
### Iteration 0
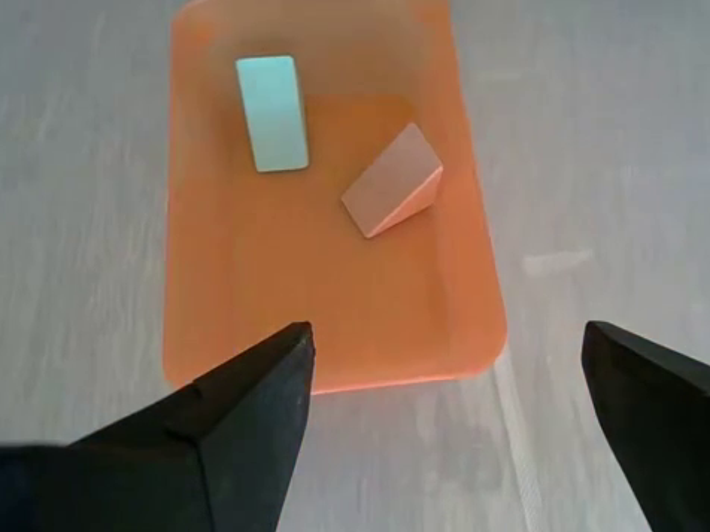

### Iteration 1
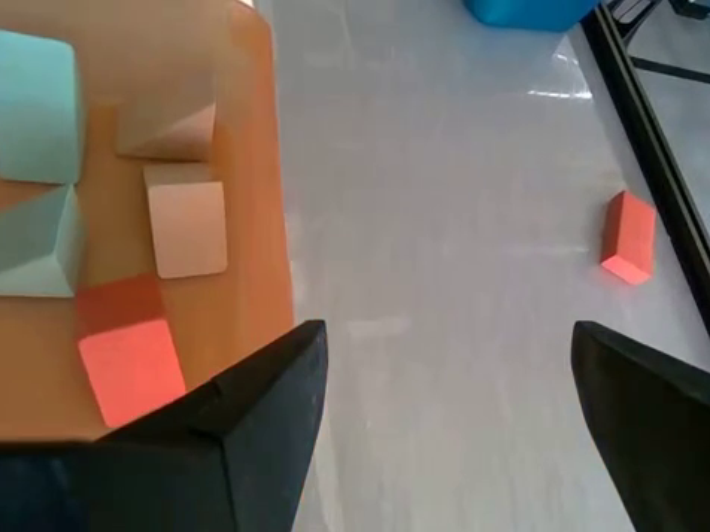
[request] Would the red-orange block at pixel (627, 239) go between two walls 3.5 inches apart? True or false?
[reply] true
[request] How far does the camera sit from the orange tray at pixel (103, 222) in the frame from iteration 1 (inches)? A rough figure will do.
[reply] 8
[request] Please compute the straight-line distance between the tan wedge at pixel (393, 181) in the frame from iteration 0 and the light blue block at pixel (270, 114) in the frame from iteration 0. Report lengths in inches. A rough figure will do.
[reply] 3
